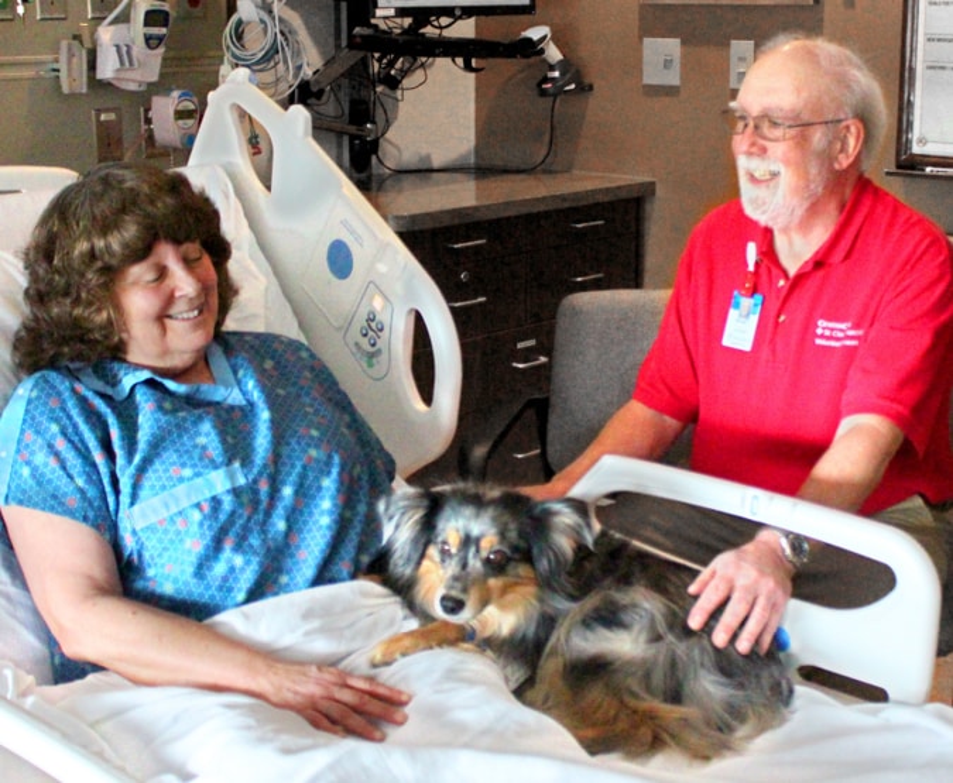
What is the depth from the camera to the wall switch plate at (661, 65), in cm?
398.2
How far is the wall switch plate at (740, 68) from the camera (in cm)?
380.1
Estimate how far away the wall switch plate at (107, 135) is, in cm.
351.8
